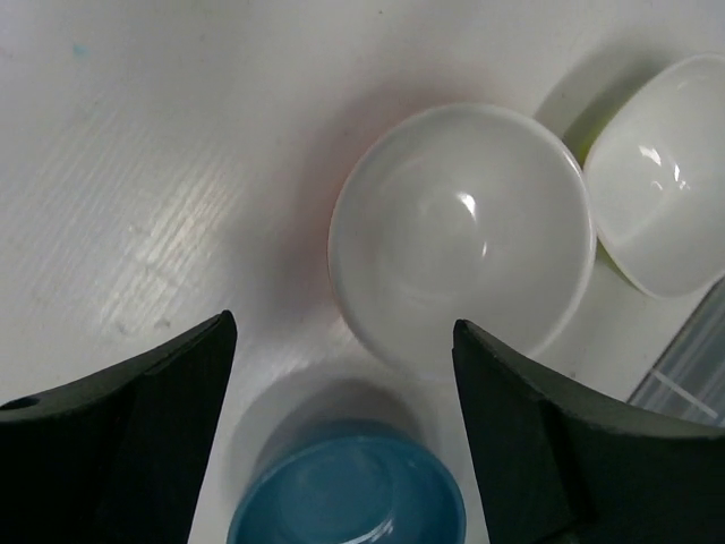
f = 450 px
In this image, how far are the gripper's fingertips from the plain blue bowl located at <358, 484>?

Around 0.134 m

